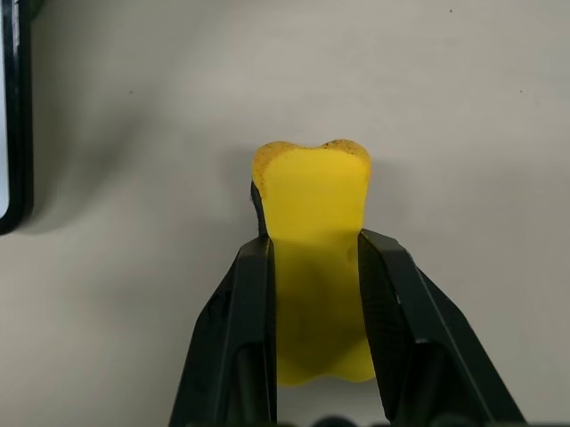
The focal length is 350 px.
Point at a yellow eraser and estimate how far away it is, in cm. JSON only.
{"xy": [313, 200], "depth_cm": 9.4}
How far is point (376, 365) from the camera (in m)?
0.078
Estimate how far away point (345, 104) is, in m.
0.138
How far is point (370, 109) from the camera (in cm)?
13.9
